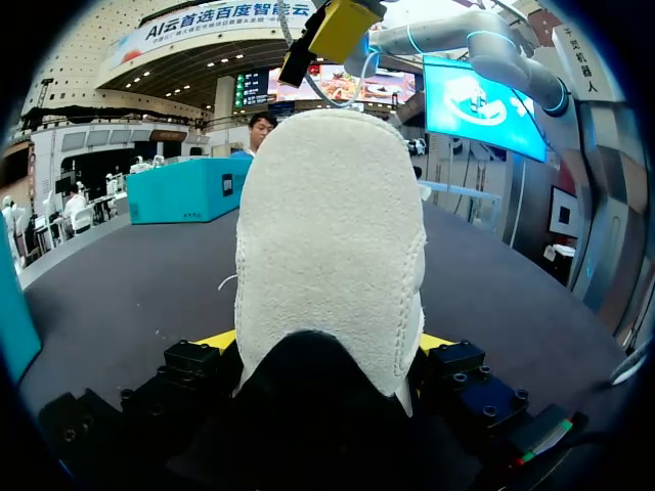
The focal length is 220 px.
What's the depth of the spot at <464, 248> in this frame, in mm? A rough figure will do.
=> Approximately 316 mm
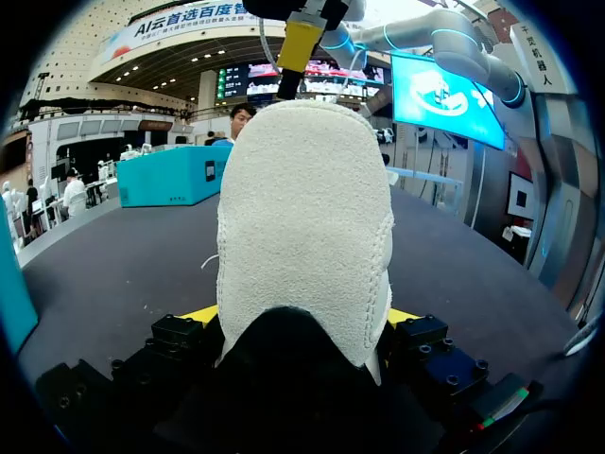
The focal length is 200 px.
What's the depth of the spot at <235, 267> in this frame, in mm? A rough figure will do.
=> Approximately 64 mm
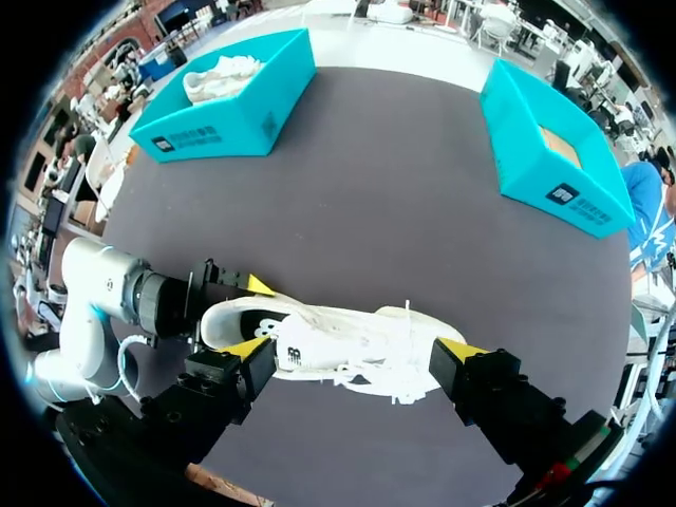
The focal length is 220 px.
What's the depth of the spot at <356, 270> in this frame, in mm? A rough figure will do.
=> Approximately 292 mm
